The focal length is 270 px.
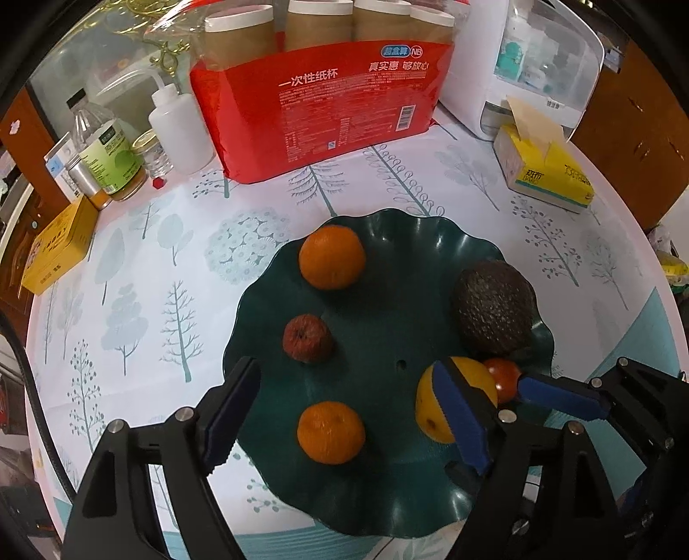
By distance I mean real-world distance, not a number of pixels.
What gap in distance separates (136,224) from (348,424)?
33.3cm

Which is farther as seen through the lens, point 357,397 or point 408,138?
point 408,138

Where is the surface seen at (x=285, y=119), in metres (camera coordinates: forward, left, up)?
(0.202, 0.053, 0.159)

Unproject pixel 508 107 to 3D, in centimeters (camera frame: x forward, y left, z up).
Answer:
(22.6, -21.1, 23.5)

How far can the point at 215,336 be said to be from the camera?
0.194 m

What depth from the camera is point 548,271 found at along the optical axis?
21.5 cm

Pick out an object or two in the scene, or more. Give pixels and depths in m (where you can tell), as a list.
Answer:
- yellow carton [55,249]
- red tomato [502,384]: 0.146 m
- large mandarin [332,257]: 0.172 m
- avocado [495,308]: 0.140 m
- small mandarin [330,432]: 0.130 m
- wrinkled dark red fruit [308,338]: 0.162 m

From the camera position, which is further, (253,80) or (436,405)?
(253,80)

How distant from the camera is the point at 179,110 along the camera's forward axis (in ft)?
0.691

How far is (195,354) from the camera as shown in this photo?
18.8 centimetres

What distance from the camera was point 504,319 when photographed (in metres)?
0.140

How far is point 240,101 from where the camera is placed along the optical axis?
0.163 metres

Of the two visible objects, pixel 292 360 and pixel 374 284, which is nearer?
pixel 292 360

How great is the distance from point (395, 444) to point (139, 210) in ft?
1.276

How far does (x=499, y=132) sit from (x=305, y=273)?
336mm

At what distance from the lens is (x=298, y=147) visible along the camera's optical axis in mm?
244

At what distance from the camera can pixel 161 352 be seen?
0.187 meters

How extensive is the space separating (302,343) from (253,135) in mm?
191
